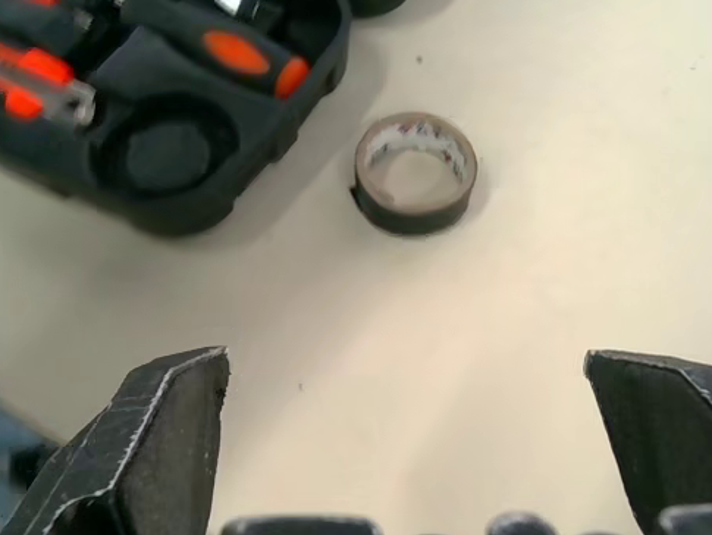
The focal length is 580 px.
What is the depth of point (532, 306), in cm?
23.1
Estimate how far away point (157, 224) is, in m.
0.22
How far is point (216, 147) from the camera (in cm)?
23.1
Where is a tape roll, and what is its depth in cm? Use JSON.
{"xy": [414, 172], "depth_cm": 24.4}
